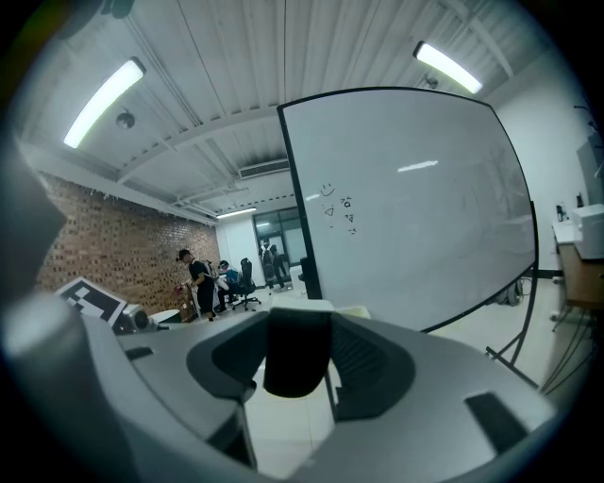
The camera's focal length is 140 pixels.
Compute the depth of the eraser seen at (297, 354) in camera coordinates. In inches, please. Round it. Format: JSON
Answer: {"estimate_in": 4}
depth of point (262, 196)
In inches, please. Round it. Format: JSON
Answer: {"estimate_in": 138}
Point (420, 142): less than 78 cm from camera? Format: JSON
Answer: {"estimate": true}
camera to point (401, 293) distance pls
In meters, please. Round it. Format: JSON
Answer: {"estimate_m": 0.35}
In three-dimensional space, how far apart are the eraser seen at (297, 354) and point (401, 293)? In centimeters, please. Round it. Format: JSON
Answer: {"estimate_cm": 39}
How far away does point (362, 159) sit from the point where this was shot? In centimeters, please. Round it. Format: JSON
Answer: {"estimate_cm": 37}
